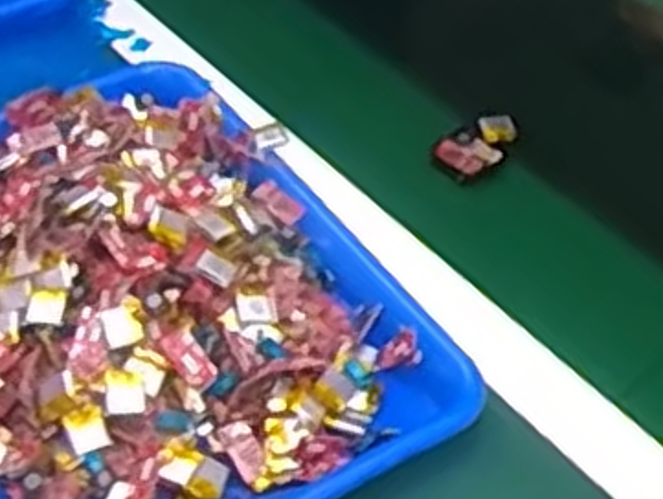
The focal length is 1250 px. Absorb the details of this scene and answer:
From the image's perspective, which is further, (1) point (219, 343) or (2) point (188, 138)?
(2) point (188, 138)

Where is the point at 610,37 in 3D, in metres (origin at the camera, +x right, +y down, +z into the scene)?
(0.342, -0.260, 1.527)

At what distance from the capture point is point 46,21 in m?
0.82

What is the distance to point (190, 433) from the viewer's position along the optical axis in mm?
578

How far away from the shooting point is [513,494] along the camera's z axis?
1.923 feet

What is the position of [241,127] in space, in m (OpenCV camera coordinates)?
(-0.051, -0.070, 0.712)

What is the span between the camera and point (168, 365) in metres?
0.59

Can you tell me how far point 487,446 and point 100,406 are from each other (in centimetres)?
18.1

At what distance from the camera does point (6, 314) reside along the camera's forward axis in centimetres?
60.4

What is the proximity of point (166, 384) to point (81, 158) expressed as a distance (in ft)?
0.51

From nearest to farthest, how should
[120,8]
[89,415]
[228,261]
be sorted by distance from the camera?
1. [89,415]
2. [228,261]
3. [120,8]

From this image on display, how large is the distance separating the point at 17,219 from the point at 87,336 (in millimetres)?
77

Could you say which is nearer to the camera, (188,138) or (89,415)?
(89,415)

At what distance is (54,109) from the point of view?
0.71 metres

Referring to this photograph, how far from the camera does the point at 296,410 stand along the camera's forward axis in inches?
23.18

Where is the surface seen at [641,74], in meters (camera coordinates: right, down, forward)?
(0.383, -0.217, 1.537)

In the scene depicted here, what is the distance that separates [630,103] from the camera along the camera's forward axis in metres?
1.55

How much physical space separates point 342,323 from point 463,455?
0.320 ft

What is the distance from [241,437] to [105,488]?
6.6 centimetres

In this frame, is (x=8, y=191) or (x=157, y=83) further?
(x=157, y=83)

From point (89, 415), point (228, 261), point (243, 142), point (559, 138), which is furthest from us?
point (559, 138)

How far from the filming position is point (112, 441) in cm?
57.6

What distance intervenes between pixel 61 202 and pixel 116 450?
14.3 centimetres
